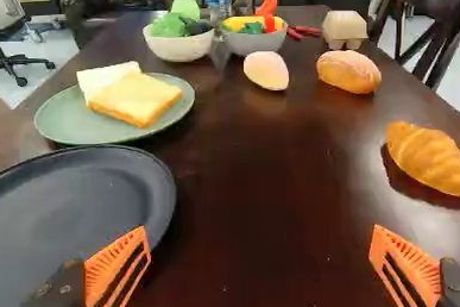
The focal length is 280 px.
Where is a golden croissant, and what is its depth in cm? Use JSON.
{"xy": [429, 161], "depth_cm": 34.0}
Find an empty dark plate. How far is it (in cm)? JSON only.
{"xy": [39, 226], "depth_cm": 29.3}
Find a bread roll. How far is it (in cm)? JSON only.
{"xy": [348, 70], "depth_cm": 52.4}
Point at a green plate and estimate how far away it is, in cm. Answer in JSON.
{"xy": [60, 120], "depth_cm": 43.6}
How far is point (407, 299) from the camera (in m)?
0.14
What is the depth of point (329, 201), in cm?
32.7
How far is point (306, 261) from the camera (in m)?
0.27
